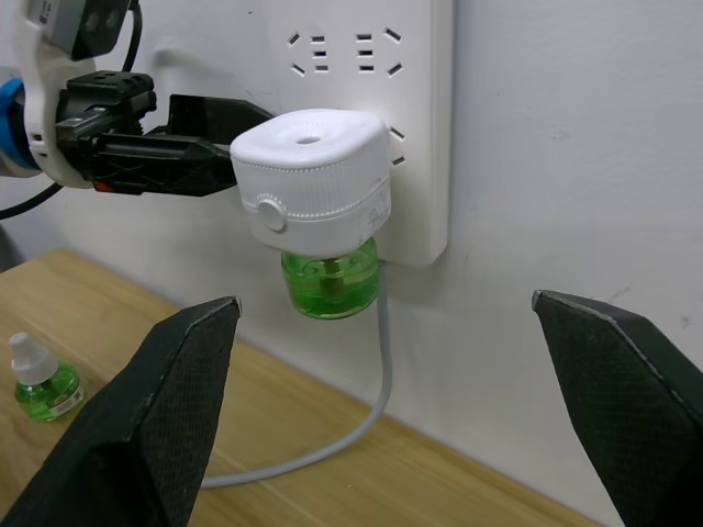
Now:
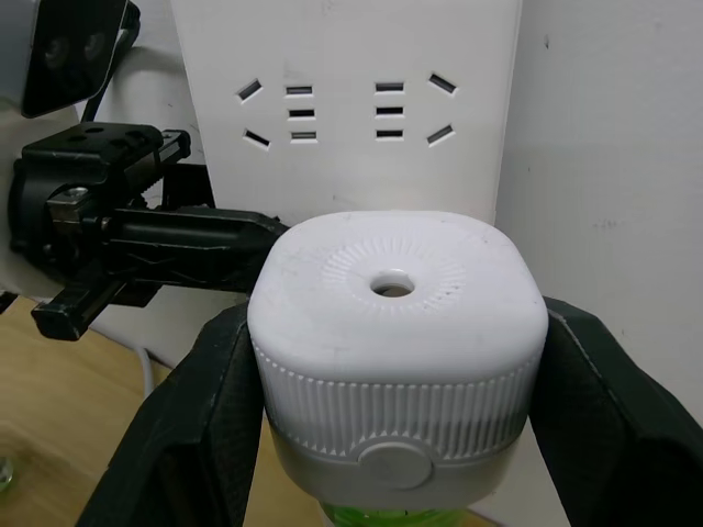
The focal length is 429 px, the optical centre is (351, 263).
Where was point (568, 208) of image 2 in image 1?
[532, 128]
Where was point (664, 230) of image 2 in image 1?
[612, 139]
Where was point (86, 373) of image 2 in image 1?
[146, 327]
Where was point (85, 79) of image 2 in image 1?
moved
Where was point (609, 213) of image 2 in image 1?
[565, 129]
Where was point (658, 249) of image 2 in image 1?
[611, 159]
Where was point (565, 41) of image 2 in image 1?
out of view
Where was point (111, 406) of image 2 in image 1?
hidden
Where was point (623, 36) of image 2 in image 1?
out of view
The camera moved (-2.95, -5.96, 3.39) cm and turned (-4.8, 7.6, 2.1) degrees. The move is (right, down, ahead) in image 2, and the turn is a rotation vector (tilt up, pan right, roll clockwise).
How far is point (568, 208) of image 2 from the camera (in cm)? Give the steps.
Match in image 1: (532, 128)
Lens distortion: small
With the camera's turn undone = (532, 128) rotated by (4.8, -7.6, -2.1) degrees = (467, 89)
Disparity in y = 89 - 208 = -119 px
Pixels from centre = 89 - 263 = -174 px
Depth = (focal length × move down - pixels from centre × move ahead) / disparity = (429 × (-5.96) - (-174) × 3.39) / (-119) = (-2556.84 - (-589.86)) / (-119) = -1966.98 / (-119) = 16.5 cm
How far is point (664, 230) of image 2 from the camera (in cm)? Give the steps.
Match in image 1: (612, 139)
Lens distortion: small
With the camera's turn undone = (612, 139) rotated by (4.8, -7.6, -2.1) degrees = (540, 101)
Disparity in y = 101 - 230 = -129 px
Pixels from centre = 101 - 263 = -162 px
Depth = (focal length × move down - pixels from centre × move ahead) / disparity = (429 × (-5.96) - (-162) × 3.39) / (-129) = (-2556.84 - (-549.18)) / (-129) = -2007.66 / (-129) = 15.6 cm
